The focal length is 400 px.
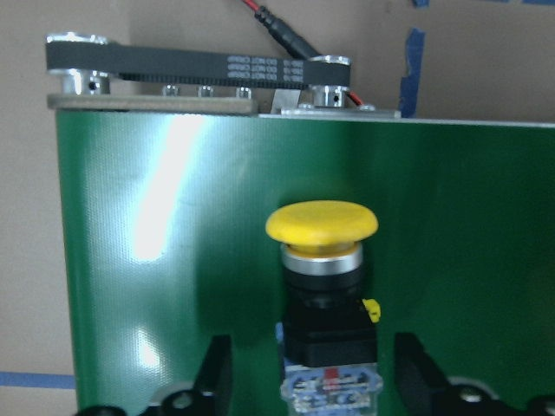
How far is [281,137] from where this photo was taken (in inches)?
6.06

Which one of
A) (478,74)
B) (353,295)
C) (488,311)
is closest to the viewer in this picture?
(353,295)

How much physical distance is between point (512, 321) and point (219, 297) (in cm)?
12.5

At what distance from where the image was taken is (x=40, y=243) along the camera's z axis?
23.5 cm

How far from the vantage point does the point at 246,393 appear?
174 millimetres

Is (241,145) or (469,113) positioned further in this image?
(469,113)

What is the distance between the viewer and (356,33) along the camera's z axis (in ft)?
0.71

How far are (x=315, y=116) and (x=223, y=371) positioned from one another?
3.80 inches

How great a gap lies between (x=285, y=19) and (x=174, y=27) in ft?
0.19

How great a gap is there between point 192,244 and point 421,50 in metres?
0.16

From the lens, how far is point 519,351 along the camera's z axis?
17.4 cm

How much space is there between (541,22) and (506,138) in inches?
4.31

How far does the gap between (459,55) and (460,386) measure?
174 millimetres

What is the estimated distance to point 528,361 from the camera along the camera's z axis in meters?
0.18

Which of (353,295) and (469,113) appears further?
(469,113)

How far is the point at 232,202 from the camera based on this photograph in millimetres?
158

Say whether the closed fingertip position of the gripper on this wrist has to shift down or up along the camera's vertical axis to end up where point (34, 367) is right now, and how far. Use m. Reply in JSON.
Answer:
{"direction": "down", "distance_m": 0.041}

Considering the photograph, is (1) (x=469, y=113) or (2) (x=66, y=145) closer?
(2) (x=66, y=145)

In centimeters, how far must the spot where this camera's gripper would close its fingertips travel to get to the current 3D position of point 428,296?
5.5

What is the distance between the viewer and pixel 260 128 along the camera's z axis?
153 mm

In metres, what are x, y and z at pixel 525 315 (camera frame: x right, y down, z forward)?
(0.105, 0.045, 0.171)

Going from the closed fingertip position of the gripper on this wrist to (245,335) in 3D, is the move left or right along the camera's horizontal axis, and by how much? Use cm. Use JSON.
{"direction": "left", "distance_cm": 2.7}

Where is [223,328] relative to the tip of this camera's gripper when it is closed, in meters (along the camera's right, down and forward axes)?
(-0.036, -0.008, 0.008)

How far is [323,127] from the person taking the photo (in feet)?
0.50

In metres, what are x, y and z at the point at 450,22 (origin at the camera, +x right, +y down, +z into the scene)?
(0.092, -0.101, 0.216)

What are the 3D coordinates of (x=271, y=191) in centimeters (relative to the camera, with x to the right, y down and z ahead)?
(-0.3, -0.7, 15.8)

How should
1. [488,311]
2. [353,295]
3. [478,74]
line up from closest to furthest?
[353,295], [488,311], [478,74]
